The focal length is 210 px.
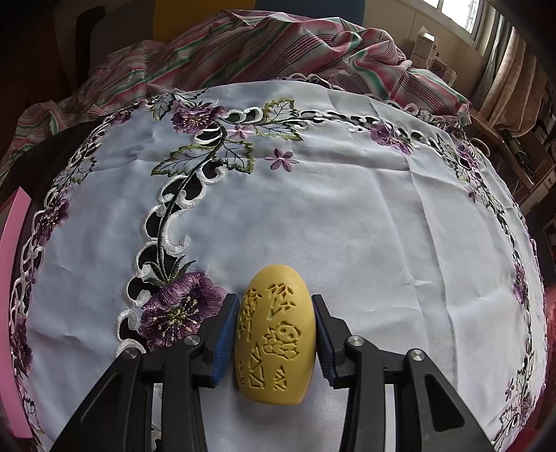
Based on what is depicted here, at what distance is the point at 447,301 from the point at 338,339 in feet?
0.403

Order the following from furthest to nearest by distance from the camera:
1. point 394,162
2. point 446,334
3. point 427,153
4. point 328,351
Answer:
point 427,153
point 394,162
point 446,334
point 328,351

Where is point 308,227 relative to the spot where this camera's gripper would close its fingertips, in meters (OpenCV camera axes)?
(0.023, -0.047, 0.019)

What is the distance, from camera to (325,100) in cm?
23.9

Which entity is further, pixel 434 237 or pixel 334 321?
pixel 434 237

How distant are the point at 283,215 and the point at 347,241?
0.050 meters

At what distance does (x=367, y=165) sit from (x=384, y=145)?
0.055 meters

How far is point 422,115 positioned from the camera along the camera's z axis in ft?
0.820

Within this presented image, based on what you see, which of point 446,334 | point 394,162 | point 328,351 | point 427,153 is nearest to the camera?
point 328,351

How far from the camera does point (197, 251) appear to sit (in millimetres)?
134

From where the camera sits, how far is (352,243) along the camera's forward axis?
0.475ft

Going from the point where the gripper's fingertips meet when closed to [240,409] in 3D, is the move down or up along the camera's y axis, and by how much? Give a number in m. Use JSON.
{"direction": "down", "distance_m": 0.056}

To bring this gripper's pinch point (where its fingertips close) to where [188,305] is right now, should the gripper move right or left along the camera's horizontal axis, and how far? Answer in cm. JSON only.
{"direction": "left", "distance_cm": 5.2}

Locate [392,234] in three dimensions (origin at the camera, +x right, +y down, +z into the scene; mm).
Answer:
(95, -6, 150)

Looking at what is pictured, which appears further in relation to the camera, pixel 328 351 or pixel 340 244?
pixel 340 244

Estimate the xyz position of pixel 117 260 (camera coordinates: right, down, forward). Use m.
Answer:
(-0.113, 0.013, 0.124)

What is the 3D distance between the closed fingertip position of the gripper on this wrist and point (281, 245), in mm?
37

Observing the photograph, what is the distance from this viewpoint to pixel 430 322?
0.118m

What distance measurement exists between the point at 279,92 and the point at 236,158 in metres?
0.143

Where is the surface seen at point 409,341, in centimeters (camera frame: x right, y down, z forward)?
(9.3, 6.7, 11.2)

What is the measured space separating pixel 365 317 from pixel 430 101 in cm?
40.7

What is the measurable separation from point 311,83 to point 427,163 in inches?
7.79

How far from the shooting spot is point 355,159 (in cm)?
18.6

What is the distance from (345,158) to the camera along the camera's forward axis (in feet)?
0.607

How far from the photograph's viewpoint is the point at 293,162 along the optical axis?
176mm

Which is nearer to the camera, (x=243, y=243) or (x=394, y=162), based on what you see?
(x=243, y=243)

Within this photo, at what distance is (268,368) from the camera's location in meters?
0.085
